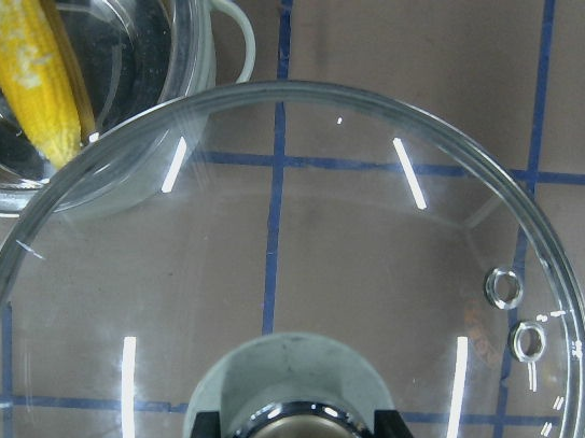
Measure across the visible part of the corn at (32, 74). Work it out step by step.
True size ~ 5.6 cm
Endpoints: (1, 88), (73, 57)
Size in pixels = sqrt((73 - 1)**2 + (88 - 57)**2) = 78 px
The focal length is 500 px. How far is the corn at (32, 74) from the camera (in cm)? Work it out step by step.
Depth = focal length * true size / size in pixels = 500 * 5.6 / 78 = 35.9 cm
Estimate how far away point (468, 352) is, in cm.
45.9
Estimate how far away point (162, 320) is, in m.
0.415
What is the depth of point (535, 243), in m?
0.191
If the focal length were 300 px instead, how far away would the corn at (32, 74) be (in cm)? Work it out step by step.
Depth = focal length * true size / size in pixels = 300 * 5.6 / 78 = 21.5 cm
